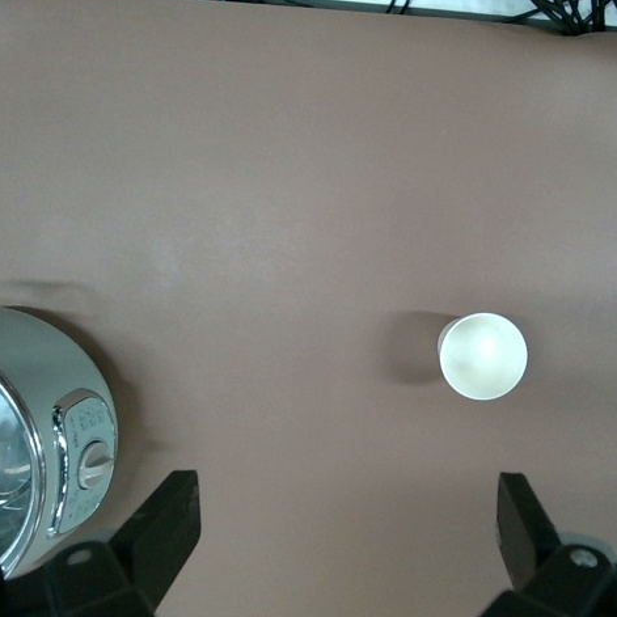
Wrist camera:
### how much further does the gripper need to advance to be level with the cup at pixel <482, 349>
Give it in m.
About 0.310 m along the axis.

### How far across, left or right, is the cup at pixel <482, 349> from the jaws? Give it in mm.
Probably 105 mm to the right.

